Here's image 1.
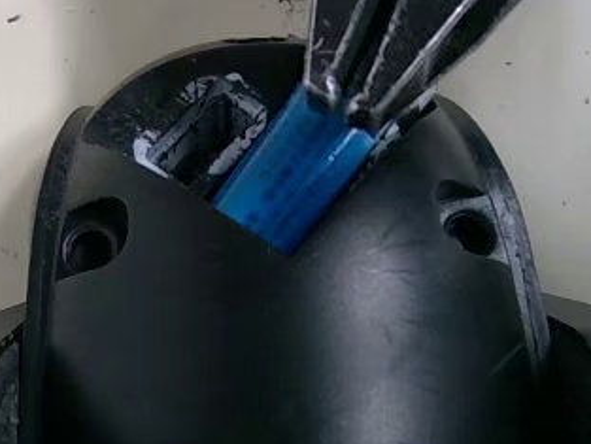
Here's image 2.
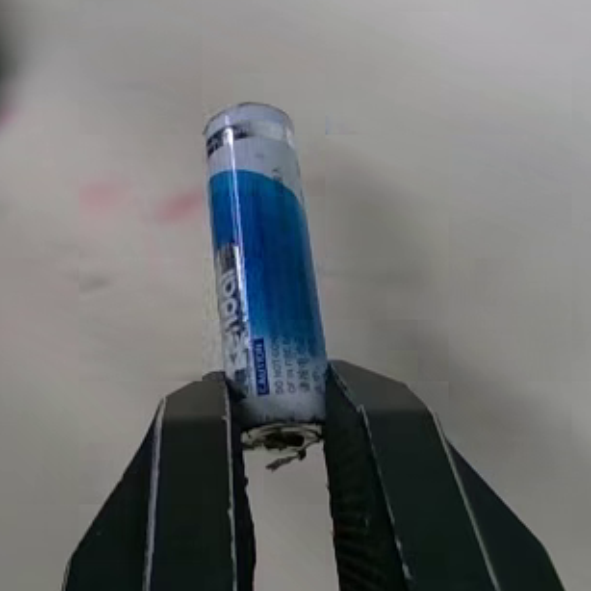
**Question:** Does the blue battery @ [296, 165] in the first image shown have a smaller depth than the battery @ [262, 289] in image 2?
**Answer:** Yes.

